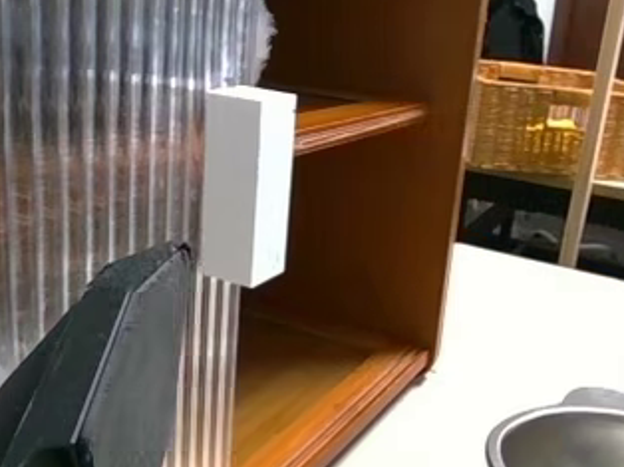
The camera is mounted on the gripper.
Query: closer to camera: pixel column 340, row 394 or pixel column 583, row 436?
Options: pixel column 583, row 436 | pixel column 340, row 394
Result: pixel column 583, row 436
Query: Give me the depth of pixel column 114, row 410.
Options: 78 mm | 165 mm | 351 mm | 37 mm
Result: 78 mm
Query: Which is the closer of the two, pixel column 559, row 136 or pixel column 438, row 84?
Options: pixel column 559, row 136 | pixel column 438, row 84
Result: pixel column 438, row 84
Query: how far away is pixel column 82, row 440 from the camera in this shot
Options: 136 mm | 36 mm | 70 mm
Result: 70 mm
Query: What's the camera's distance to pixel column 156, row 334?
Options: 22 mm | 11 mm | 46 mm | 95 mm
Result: 95 mm
